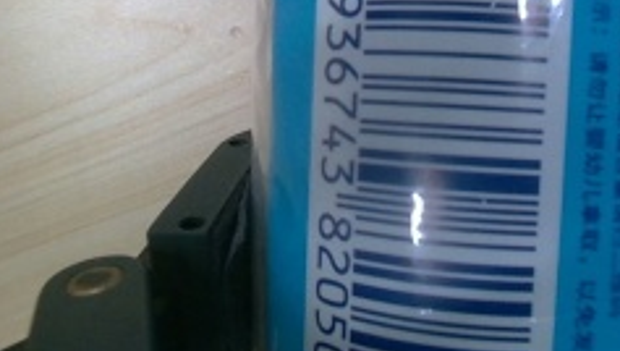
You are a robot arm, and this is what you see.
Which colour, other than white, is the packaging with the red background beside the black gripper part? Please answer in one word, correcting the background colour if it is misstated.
Blue
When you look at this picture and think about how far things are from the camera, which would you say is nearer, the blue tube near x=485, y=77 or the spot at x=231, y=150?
the blue tube near x=485, y=77
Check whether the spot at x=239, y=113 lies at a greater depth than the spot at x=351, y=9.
yes
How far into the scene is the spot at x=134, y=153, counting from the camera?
19.1 centimetres
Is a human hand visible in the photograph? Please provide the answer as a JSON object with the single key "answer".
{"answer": "no"}
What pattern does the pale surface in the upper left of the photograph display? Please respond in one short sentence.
It displays a light wood-grain pattern.
